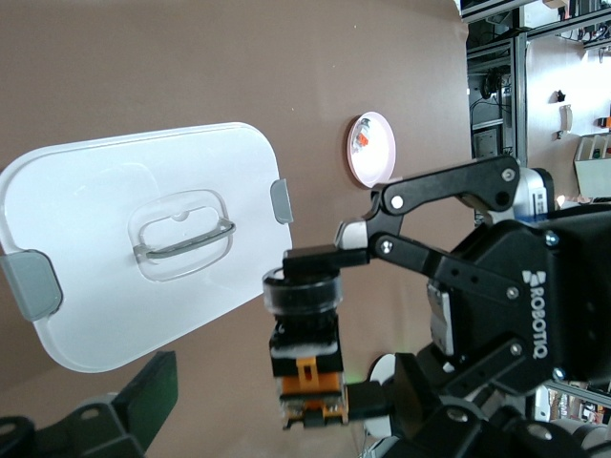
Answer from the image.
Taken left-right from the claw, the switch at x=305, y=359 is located 0.009 m to the right.
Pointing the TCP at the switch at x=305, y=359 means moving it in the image up.
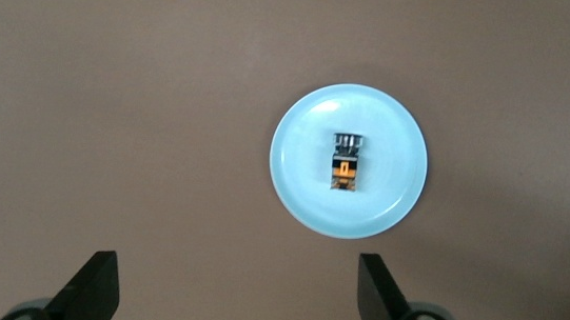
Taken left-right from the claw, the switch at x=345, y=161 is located 0.106 m to the right.
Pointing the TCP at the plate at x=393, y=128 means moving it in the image up.
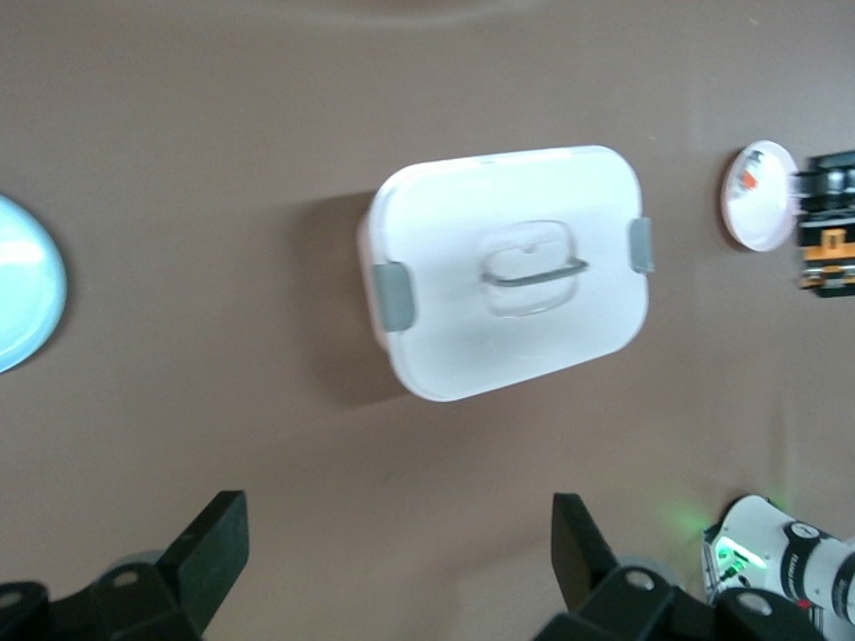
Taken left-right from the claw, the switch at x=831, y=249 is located 0.305 m to the right.
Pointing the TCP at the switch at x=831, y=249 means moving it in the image up.
